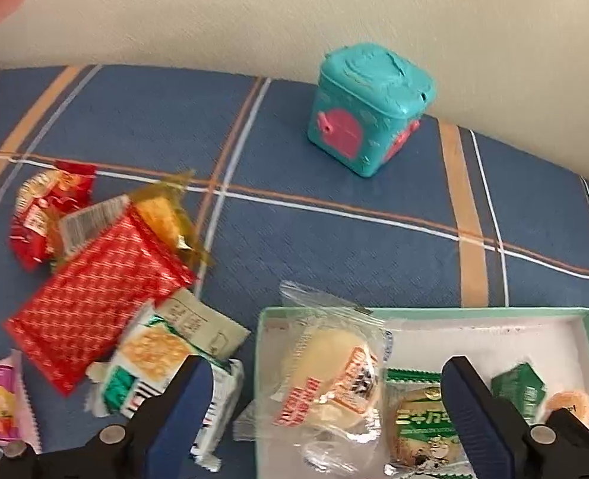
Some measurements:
Query: Report the point-to-point distance between point (54, 343) and point (230, 387).
1) 112 mm
2) 176 mm
3) 278 mm
Result: 1
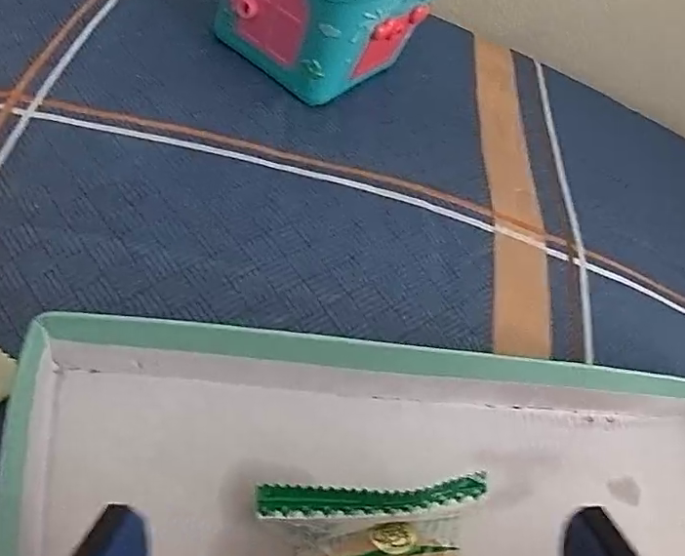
Query: Report the point-to-point distance between point (457, 218) and point (277, 417).
1) 190 mm
2) 319 mm
3) 113 mm
4) 67 mm
Result: 3
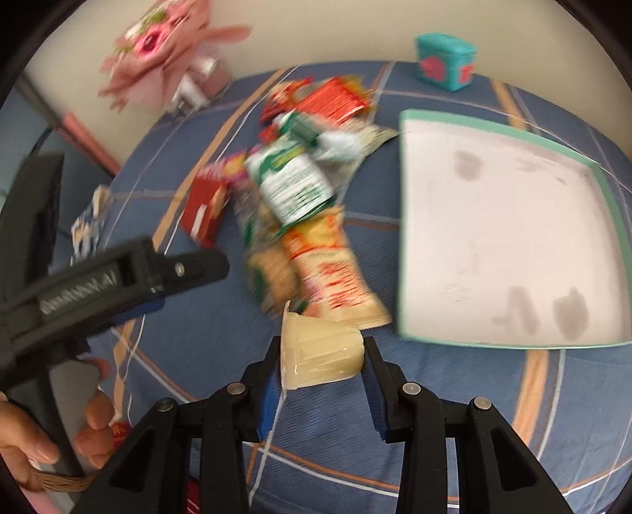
Query: Report the point-to-point distance between point (302, 90) and point (501, 354).
1) 75 mm
2) 160 mm
3) 339 mm
Result: 3
